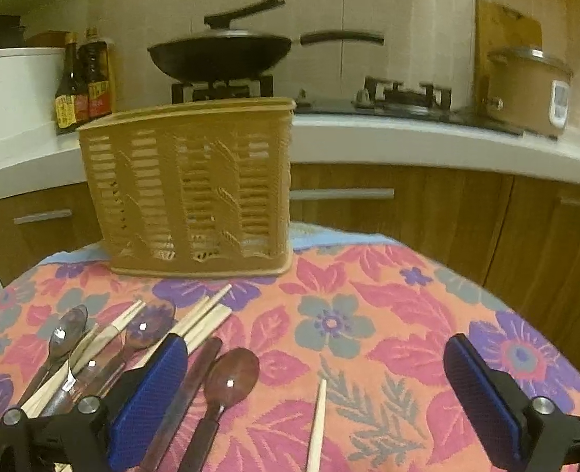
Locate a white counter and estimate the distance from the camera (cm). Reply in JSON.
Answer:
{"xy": [422, 143], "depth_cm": 38.1}

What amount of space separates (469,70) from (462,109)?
0.152 m

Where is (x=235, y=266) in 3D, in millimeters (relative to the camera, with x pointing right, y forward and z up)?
(-48, 277, -27)

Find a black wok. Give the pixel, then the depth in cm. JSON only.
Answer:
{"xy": [222, 52], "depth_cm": 50.2}

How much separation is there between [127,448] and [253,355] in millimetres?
147

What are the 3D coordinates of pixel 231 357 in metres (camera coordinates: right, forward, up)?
(-0.040, 0.199, -0.080)

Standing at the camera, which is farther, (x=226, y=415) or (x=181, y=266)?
(x=181, y=266)

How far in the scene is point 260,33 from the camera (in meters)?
0.501

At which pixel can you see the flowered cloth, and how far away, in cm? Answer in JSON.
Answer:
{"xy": [370, 328], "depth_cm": 22.2}

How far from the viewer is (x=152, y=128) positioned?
0.215 m

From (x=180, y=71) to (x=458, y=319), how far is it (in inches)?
24.63

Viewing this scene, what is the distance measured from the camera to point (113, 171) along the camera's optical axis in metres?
0.234

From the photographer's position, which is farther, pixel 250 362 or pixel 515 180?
pixel 515 180

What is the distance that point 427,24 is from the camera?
78.4cm

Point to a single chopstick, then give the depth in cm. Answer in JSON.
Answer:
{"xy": [313, 464], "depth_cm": 13.1}

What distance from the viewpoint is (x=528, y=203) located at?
1.470 ft

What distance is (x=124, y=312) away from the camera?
0.756 feet

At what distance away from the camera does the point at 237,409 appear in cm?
16.5

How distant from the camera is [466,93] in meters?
0.889

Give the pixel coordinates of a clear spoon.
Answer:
[66, 328]

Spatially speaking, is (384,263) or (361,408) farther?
(384,263)

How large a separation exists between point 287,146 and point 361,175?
204mm

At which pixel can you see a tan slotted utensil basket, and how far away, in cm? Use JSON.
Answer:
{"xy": [191, 190], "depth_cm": 24.2}
